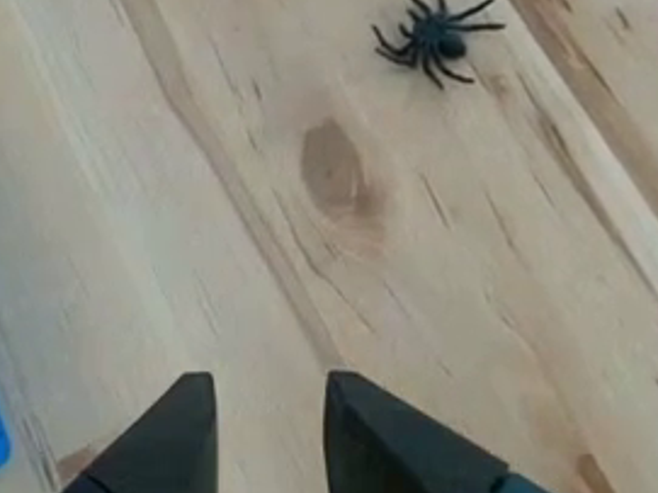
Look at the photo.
viewer distance to the spot at (632, 244) ... 21.7cm
depth at the spot at (207, 486) ... 8.3cm
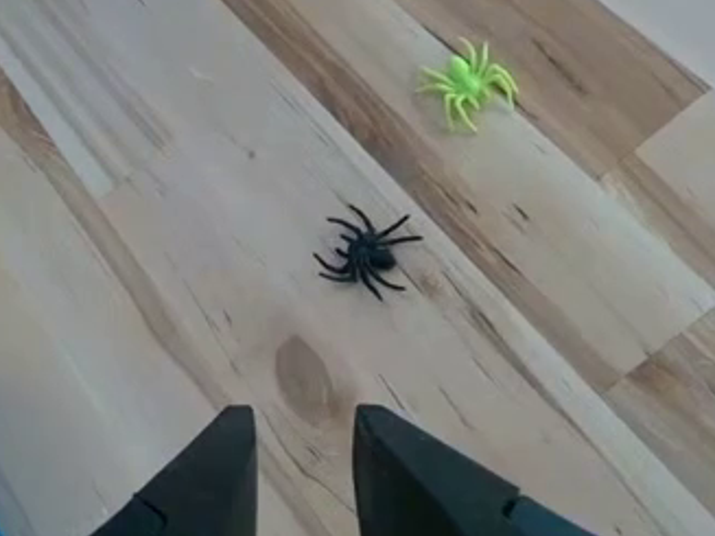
viewer distance to the spot at (324, 412) ... 22.9cm
depth at the spot at (538, 480) ... 21.3cm
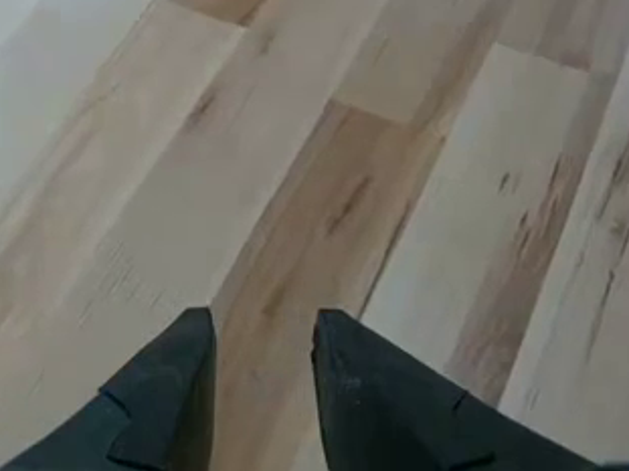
viewer distance to the spot at (617, 453) ... 19.0cm
depth at the spot at (92, 199) ... 22.1cm
